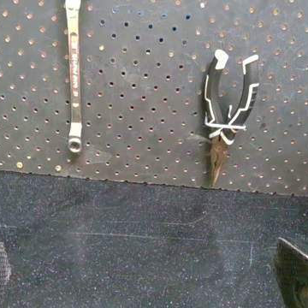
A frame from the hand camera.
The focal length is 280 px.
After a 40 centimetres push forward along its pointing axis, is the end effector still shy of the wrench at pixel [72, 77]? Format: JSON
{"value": false}
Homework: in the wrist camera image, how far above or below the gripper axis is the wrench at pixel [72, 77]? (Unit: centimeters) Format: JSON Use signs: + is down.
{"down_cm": -1.3}
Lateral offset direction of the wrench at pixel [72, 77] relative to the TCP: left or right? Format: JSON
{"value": "left"}
